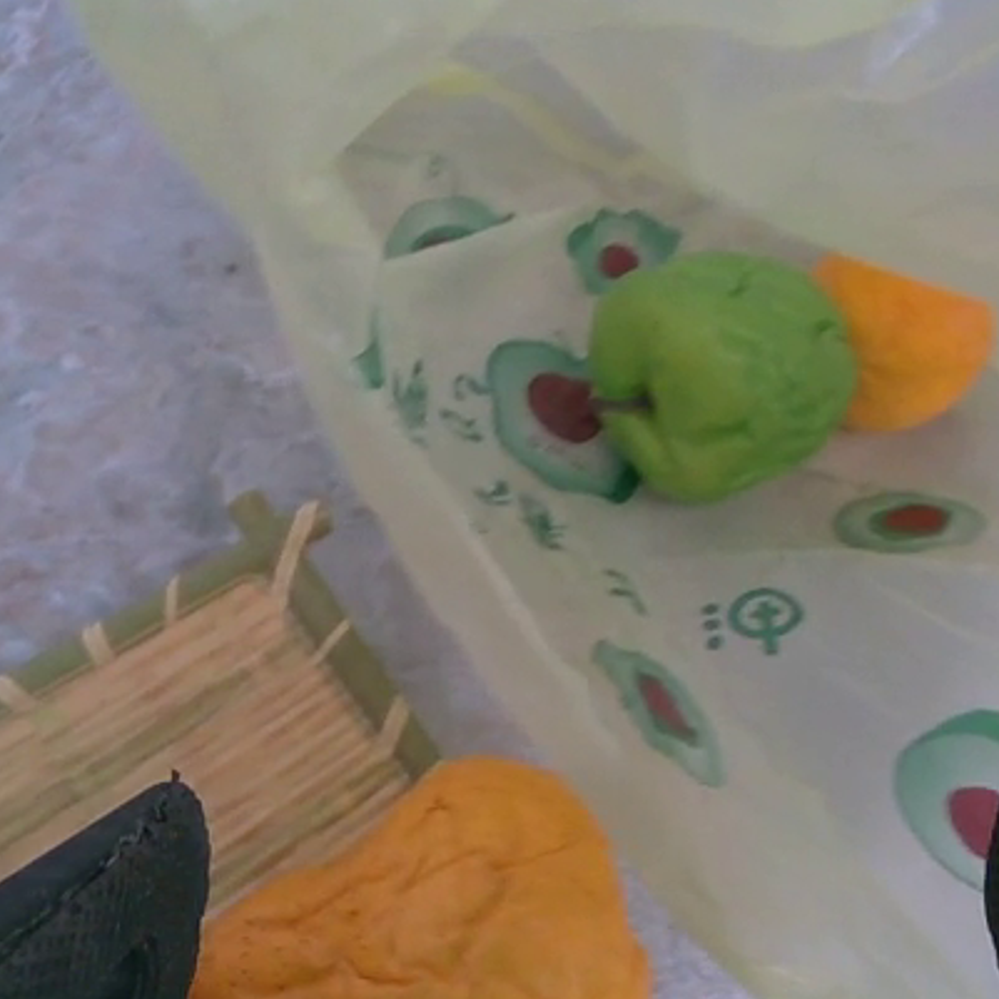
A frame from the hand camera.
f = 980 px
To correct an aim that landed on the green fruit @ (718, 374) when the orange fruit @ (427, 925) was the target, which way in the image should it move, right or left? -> Left.
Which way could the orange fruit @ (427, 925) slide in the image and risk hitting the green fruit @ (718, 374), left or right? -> Right.
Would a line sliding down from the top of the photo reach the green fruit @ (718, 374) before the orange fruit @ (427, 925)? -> Yes.
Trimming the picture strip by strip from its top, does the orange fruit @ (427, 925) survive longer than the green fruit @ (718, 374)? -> Yes.
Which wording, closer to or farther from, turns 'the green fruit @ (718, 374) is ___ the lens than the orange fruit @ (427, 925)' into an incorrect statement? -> Closer to.
